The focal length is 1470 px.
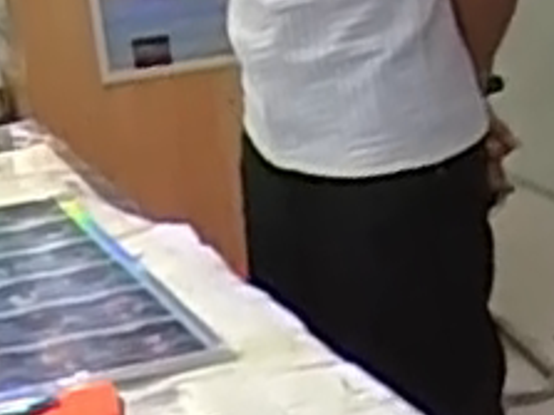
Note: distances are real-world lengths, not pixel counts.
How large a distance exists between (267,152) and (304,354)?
1.278 feet

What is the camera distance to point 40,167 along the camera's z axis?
5.871 ft

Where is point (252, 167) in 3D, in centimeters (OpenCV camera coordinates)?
(-2.5, -4.0, 149.2)

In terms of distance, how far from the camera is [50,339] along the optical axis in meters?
1.193

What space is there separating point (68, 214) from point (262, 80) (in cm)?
25.3

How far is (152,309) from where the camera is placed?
1.240 metres

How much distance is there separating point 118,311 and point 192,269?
0.446ft

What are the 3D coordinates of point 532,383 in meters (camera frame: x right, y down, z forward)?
(0.476, 0.328, 2.728)

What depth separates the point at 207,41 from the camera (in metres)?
2.216

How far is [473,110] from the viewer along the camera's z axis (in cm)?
141.7

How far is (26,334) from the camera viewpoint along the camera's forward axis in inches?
48.16

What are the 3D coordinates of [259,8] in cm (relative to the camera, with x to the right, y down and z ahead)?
(-1.7, -19.4, 143.4)

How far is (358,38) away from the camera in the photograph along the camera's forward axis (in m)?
1.409

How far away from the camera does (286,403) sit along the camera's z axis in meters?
1.023

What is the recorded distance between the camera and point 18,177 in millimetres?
1811
